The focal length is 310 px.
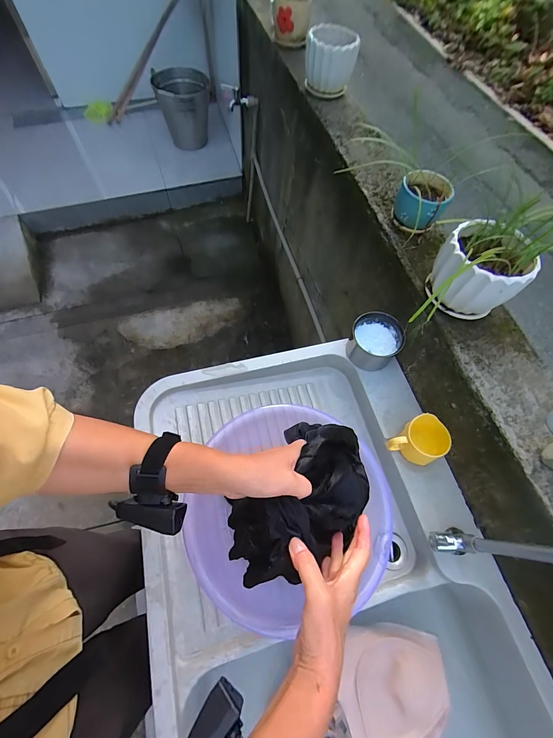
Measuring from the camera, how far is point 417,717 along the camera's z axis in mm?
516

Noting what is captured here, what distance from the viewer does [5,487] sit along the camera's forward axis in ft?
0.85

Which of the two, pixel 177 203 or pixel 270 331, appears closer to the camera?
pixel 270 331

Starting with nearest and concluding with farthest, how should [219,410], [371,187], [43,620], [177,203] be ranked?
[43,620] < [219,410] < [371,187] < [177,203]

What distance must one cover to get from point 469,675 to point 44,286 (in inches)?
88.99

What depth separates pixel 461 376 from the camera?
52.1 centimetres

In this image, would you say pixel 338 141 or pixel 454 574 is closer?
pixel 454 574

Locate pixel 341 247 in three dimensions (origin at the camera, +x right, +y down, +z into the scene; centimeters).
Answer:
(18.5, -34.7, 87.5)

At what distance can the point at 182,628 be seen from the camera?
48.7 centimetres

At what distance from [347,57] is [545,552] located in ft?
3.74

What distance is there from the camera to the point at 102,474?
0.31 m

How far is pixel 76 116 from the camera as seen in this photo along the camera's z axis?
1780 mm

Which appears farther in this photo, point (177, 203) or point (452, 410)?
point (177, 203)

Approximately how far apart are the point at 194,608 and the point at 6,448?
16.60 inches

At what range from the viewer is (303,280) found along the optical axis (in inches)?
47.19

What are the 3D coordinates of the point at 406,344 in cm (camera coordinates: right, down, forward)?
(27.3, -5.2, 64.4)

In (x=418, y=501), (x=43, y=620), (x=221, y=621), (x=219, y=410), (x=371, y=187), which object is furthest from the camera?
(x=371, y=187)

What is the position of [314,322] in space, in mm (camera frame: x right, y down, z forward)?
(148, -179, 1192)

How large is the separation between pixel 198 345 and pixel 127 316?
1.314ft

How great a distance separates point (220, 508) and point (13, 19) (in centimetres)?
273.1

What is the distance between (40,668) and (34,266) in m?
1.94

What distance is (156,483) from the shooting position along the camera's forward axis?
31.7cm

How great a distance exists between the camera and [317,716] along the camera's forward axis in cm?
25.4
